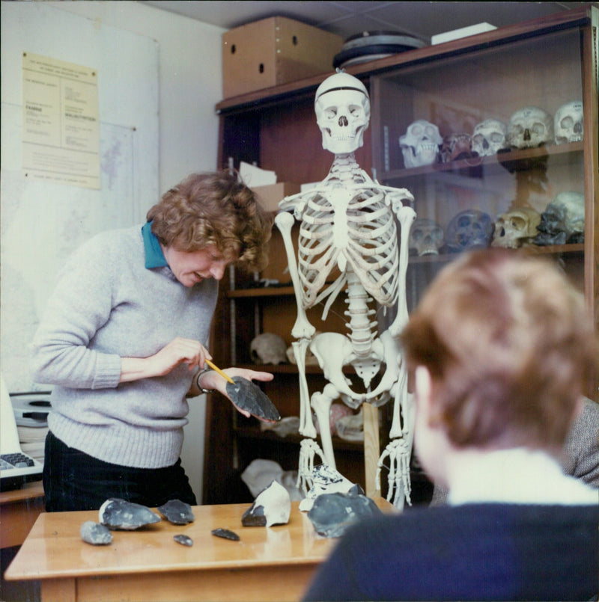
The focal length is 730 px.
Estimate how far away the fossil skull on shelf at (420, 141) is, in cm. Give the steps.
Edges: (420, 119), (420, 167)
Real size ~ 13.0 cm
Size in the image = 167 - 119 = 48 px
Depth = focal length * real size / size in the image = 730 * 13.0 / 48 = 197.7 cm
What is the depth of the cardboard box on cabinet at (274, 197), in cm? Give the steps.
Edges: (256, 195), (299, 186)
Real size ~ 10.5 cm
Size in the image = sqrt((299 - 256)**2 + (195 - 186)**2) = 44 px
Depth = focal length * real size / size in the image = 730 * 10.5 / 44 = 174.2 cm
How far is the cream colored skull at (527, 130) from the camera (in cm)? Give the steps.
Edges: (507, 128), (552, 128)
Real size ~ 11.8 cm
Size in the image = 552 - 507 = 45 px
Depth = focal length * real size / size in the image = 730 * 11.8 / 45 = 191.4 cm
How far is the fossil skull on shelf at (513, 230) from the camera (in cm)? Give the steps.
Edges: (494, 224), (539, 224)
Real size ~ 12.5 cm
Size in the image = 539 - 494 = 45 px
Depth = focal length * real size / size in the image = 730 * 12.5 / 45 = 202.8 cm
